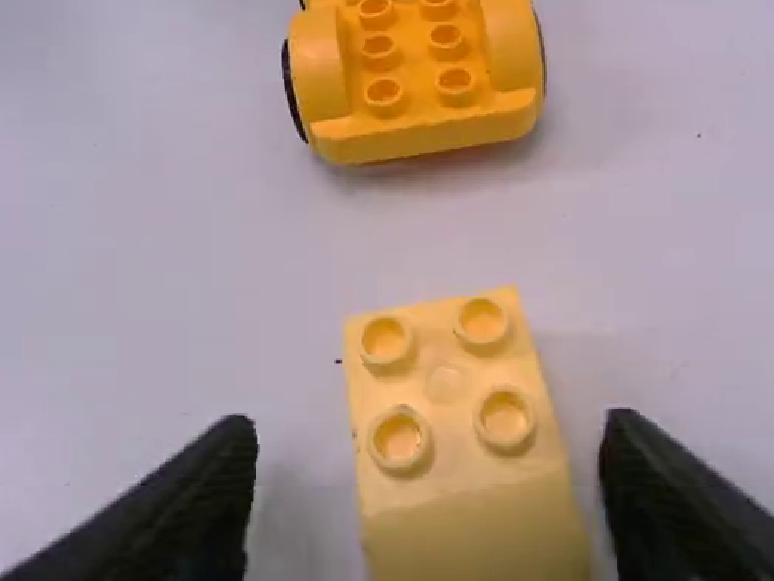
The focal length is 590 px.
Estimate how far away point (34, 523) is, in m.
0.108
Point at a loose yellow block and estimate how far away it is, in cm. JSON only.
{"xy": [458, 433], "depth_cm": 8.9}
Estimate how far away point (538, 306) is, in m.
0.122
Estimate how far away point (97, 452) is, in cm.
11.4
